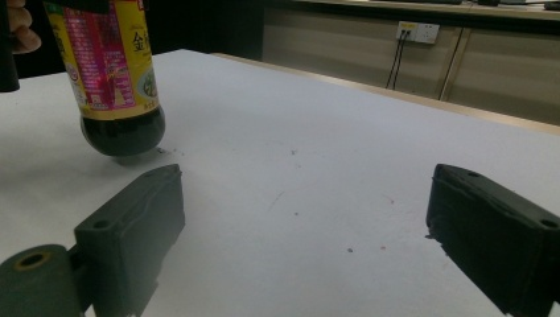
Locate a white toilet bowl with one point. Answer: no white toilet bowl in view
Locate any bench and estimate the distance from the camera (centimetres). Answer: (317, 159), 27.7 cm
